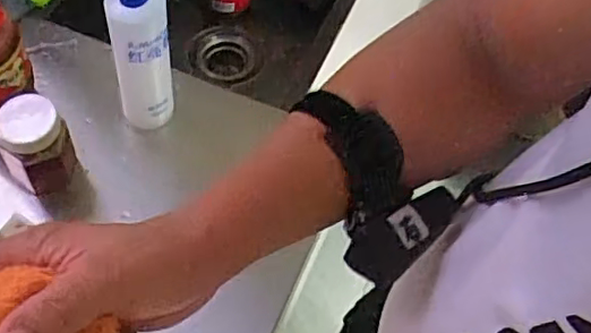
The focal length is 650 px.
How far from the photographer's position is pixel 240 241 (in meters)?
0.362

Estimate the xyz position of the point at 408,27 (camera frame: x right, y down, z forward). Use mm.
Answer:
(65, -83, 399)

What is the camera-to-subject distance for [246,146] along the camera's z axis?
0.779 meters

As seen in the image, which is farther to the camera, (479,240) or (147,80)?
(147,80)

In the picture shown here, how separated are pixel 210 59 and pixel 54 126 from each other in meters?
0.528

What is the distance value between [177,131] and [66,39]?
0.228 meters

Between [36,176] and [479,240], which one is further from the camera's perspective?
[36,176]

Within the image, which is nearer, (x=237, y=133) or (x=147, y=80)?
(x=147, y=80)

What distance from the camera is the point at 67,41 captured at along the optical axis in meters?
0.840

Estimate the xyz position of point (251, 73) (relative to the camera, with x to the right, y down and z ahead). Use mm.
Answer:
(-79, -168, 1170)

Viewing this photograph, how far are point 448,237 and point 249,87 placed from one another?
78.3 centimetres

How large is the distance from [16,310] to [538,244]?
0.232 m

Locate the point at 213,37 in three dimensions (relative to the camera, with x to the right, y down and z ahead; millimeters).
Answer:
(-145, -227, 1138)

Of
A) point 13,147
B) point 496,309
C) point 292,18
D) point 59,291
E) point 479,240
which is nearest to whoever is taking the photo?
point 59,291

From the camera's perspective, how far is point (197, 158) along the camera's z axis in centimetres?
76.8

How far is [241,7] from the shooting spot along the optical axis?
45.31 inches

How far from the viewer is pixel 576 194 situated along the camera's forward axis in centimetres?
30.3

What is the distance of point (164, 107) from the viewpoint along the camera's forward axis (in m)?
0.746

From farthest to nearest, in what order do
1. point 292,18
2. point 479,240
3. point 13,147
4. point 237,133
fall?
point 292,18 > point 237,133 > point 13,147 > point 479,240

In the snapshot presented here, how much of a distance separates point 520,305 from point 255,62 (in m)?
0.897

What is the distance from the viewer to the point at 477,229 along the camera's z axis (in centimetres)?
38.1

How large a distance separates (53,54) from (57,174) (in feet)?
0.702

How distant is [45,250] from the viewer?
1.032ft
